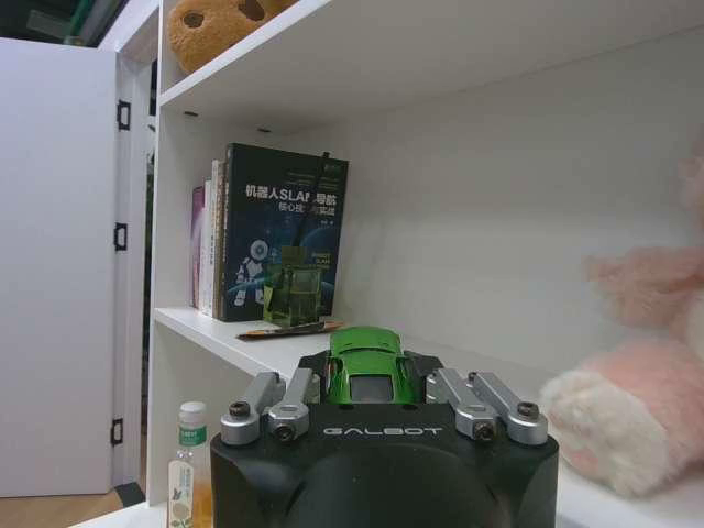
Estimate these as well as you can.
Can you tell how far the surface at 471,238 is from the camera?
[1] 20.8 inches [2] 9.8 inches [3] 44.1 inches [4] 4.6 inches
1
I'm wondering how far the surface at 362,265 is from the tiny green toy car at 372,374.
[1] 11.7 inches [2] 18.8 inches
2
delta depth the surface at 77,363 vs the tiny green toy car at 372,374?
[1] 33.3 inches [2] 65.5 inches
2
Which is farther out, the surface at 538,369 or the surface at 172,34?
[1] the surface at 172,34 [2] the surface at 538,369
1
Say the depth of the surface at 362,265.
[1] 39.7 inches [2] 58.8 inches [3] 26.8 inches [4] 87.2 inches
3
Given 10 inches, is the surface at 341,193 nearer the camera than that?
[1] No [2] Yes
1
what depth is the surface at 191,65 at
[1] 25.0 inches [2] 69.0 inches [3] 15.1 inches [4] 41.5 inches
1
